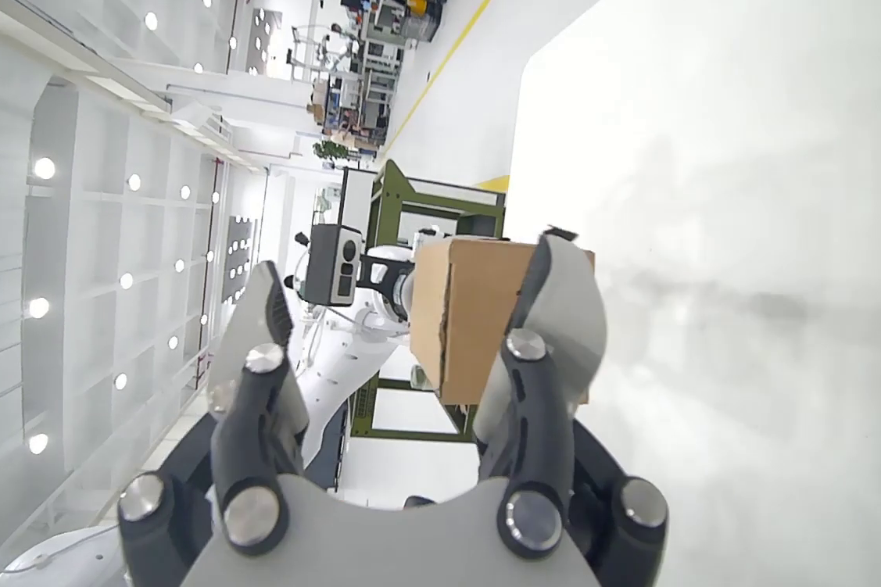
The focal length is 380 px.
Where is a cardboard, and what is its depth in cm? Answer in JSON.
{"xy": [467, 282], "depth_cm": 20.8}
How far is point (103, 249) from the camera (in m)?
4.515
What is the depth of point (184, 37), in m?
5.261
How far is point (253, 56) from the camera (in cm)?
594.4
